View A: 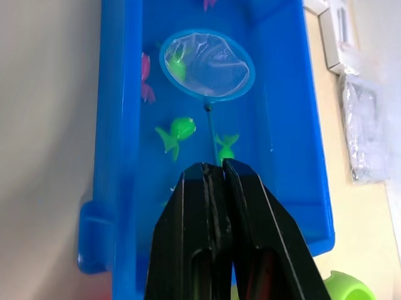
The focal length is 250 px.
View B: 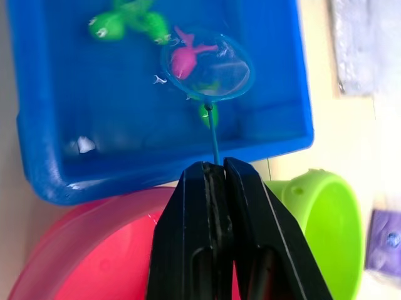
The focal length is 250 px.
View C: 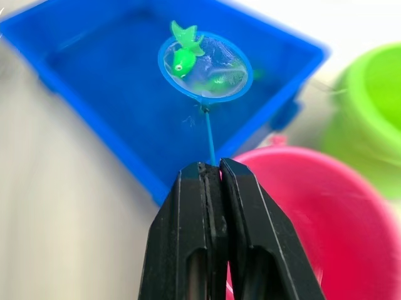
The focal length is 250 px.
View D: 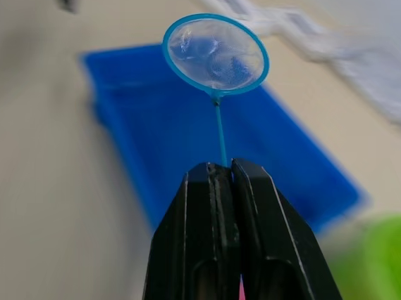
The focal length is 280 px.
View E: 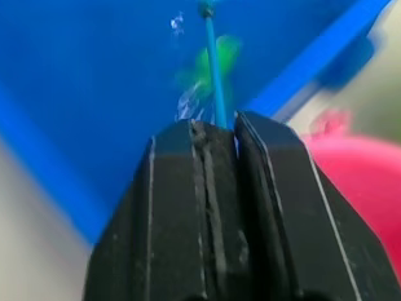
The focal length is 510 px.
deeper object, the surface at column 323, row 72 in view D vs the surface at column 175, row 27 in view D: surface at column 323, row 72 in view D
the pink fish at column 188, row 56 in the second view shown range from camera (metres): 0.181
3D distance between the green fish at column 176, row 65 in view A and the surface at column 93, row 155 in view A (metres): 0.092
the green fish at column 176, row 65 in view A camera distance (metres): 0.185
